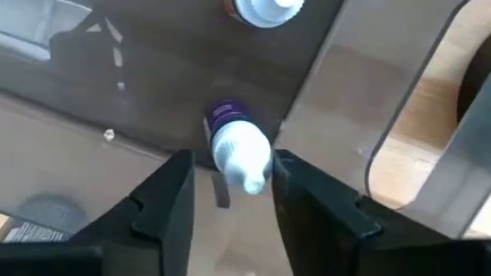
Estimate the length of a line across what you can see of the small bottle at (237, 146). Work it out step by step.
Physical size ~ 1.6 cm
Edge pixels: (215, 162), (260, 132)
Apparent size = sqrt((260 - 215)**2 + (162 - 132)**2) = 54 px
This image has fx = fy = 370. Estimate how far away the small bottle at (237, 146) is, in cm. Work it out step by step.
Distance = focal length * physical size / apparent size = 370 * 1.6 / 54 = 11.0 cm
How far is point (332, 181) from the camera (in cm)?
8.1
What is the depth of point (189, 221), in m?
0.090
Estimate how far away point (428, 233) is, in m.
0.062
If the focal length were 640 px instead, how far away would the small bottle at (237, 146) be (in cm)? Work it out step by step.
Distance = focal length * physical size / apparent size = 640 * 1.6 / 54 = 19.0 cm
